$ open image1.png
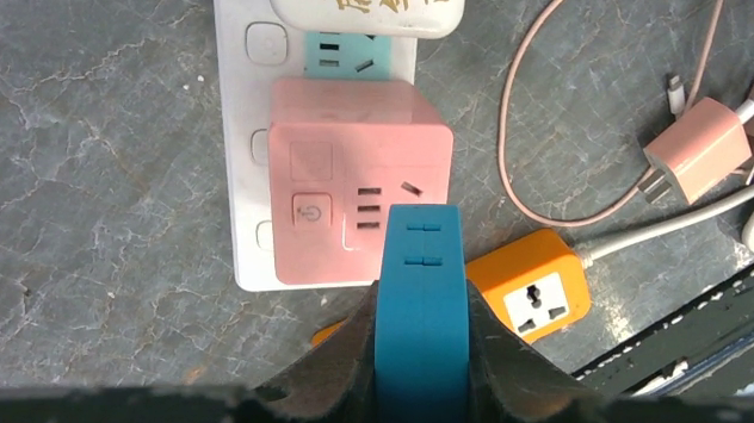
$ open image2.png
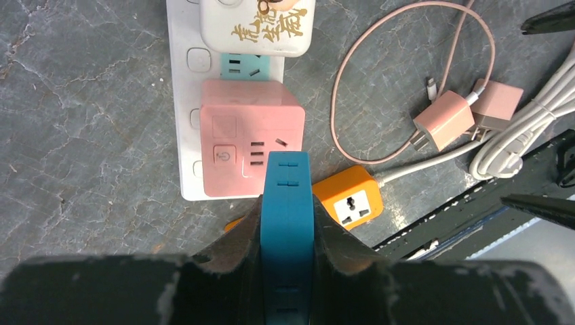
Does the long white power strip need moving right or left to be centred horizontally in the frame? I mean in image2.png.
Right.
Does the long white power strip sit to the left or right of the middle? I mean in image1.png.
Left.
